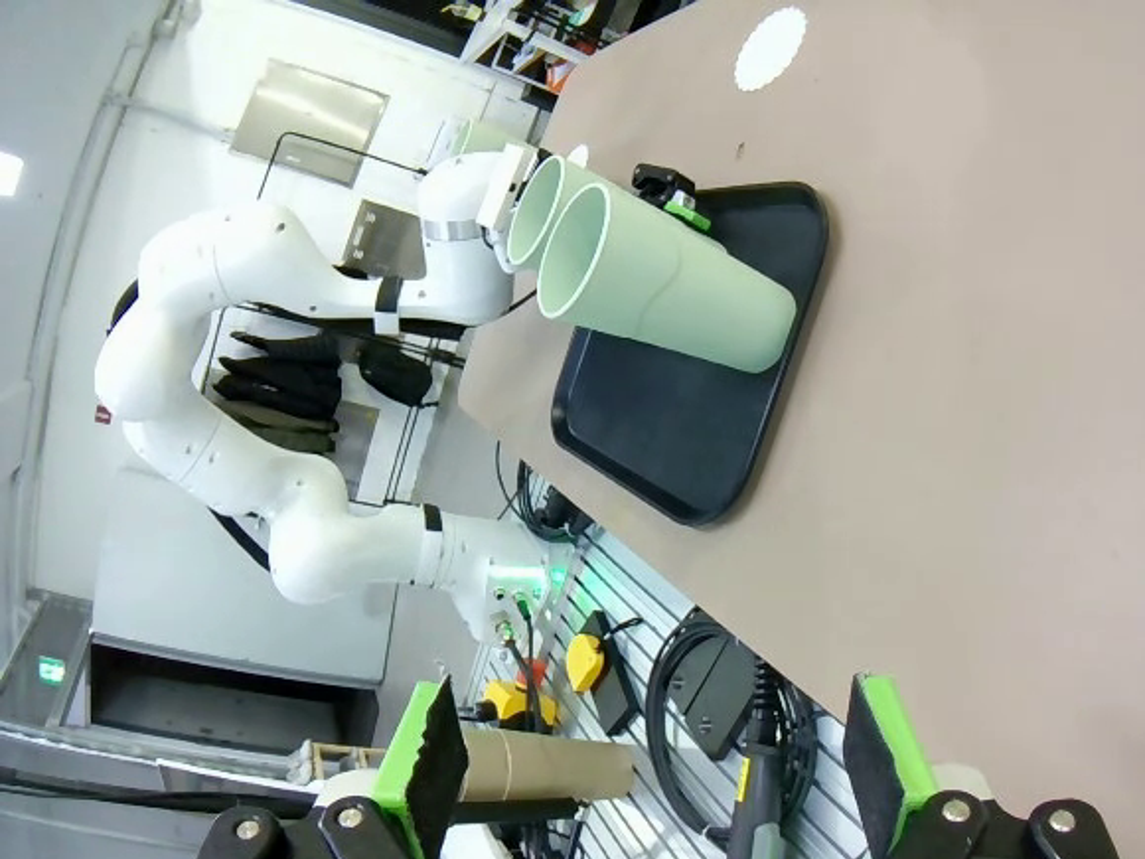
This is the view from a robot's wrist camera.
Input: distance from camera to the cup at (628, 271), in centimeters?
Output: roughly 39.0cm
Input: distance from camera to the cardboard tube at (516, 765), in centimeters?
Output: roughly 69.0cm
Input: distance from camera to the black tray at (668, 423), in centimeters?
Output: roughly 57.9cm
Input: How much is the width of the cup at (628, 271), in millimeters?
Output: roughly 75mm
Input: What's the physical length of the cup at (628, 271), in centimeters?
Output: roughly 16.8cm
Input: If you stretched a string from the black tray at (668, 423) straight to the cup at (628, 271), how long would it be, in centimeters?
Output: roughly 20.3cm
